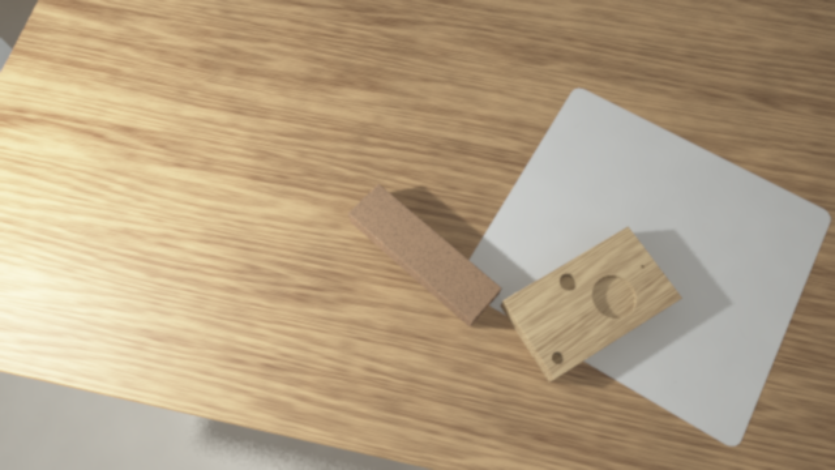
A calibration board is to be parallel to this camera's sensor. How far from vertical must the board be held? about 70°
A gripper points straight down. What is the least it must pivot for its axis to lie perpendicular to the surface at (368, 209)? about 0°
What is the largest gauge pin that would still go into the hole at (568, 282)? about 0.8 in
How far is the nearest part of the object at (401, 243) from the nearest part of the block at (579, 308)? about 0.4 in
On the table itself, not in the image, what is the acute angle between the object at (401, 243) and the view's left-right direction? about 42°
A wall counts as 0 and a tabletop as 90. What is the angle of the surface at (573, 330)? about 90°
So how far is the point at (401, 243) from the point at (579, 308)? about 8.0 in
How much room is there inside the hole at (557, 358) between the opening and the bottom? about 0.5 in
